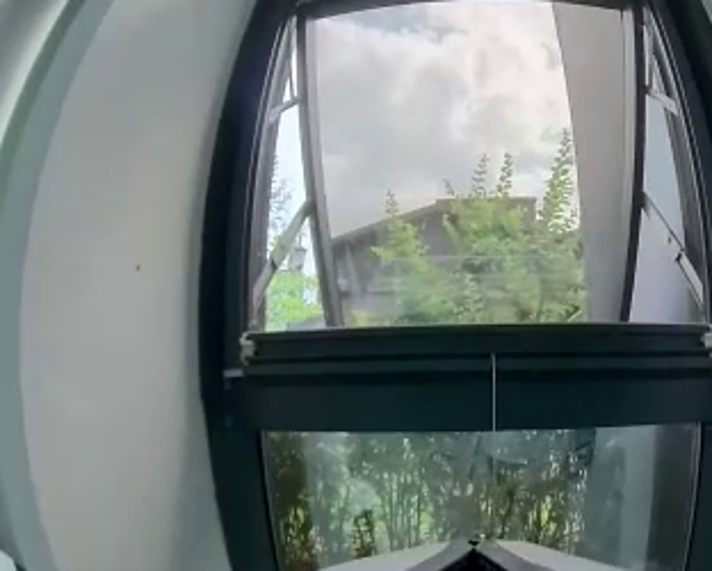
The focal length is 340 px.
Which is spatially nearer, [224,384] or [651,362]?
[651,362]

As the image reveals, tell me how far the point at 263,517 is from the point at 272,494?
0.152 ft

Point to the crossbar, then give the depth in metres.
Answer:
[375, 389], 0.439 metres

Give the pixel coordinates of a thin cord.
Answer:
(494, 389)

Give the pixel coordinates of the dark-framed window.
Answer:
(231, 247)

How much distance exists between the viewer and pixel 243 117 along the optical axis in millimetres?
564

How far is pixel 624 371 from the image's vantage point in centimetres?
33.9

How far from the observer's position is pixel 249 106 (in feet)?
1.865

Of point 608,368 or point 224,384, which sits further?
point 224,384

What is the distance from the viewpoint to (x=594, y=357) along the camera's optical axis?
0.355 m

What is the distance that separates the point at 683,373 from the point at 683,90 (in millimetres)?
462

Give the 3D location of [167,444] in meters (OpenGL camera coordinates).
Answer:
(-0.235, -0.173, -0.388)

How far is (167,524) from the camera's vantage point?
1.145ft

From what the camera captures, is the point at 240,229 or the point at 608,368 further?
the point at 240,229

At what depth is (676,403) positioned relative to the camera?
30.4cm

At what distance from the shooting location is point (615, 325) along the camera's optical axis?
35.5 centimetres

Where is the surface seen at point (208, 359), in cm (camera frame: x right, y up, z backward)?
(-20.8, -9.5, -48.7)

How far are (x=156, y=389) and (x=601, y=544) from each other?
731 mm

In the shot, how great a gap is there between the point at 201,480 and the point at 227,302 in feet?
0.799

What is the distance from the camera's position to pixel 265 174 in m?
0.568
